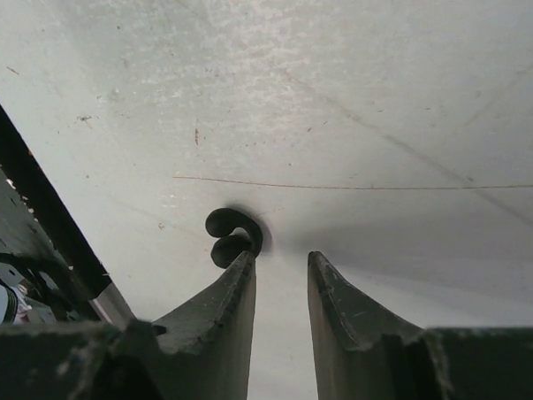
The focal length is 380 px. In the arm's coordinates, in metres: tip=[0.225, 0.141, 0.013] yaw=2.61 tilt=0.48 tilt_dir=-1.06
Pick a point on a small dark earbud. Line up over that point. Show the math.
Small dark earbud: pixel (224, 220)
Going straight down, the gripper lands at: (289, 244)
Error right in the image: about -0.027 m
Error up in the image: about 0.008 m
Image right, in the arm's axes = (cos(yaw), sin(yaw)) = (cos(2.61), sin(2.61)) = (-0.862, 0.507)
Image up, in the arm's axes = (-sin(yaw), cos(yaw)) = (-0.507, -0.862)
Move = error right * image right + error up * image up = -0.027 * (-0.862, 0.507) + 0.008 * (-0.507, -0.862) = (0.019, -0.021) m
Goal = tip + move = (0.225, 0.141) + (0.019, -0.021) = (0.244, 0.120) m
Distance to move = sqrt(0.019^2 + (-0.021)^2) = 0.028 m
Lined up to begin with (within 0.02 m)? 0.028 >= 0.02, so no
